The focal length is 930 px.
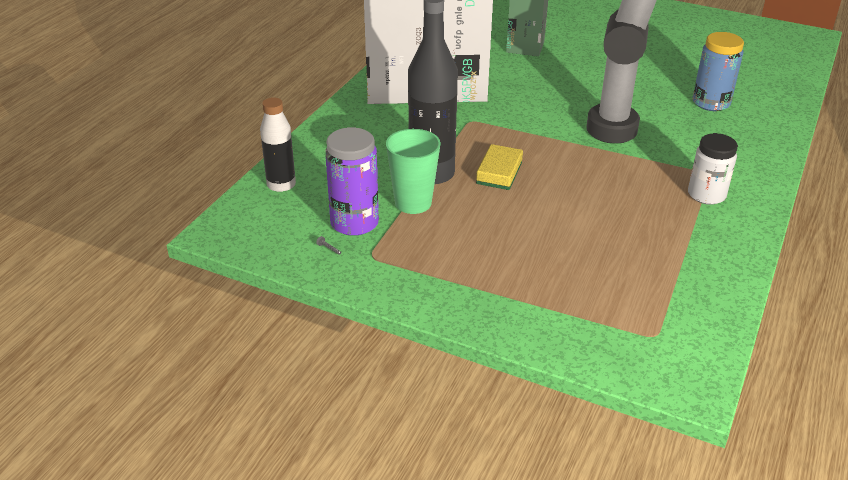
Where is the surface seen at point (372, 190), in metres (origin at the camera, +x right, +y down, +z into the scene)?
(-0.075, -0.072, 1.361)

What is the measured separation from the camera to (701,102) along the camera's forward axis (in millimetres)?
1687

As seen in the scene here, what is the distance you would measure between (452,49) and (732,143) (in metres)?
0.514

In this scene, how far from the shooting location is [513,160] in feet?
4.961

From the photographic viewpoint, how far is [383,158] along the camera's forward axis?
1.566m

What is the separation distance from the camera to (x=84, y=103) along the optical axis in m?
3.486

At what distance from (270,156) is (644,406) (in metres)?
0.683

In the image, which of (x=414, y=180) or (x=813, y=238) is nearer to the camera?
(x=414, y=180)

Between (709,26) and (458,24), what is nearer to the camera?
(458,24)

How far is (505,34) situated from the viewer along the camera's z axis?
76.01 inches

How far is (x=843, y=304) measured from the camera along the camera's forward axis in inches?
103.84

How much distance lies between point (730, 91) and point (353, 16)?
266.2cm

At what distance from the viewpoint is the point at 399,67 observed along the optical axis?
1662 millimetres

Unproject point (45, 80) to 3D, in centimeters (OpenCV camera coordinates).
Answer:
(-147.3, -62.1, 362.2)

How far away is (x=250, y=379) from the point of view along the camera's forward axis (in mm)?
2401

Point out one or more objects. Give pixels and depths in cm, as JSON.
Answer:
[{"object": "cup", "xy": [413, 170], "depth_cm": 137.8}]

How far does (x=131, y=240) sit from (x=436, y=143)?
5.614 feet

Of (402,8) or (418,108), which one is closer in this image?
(418,108)
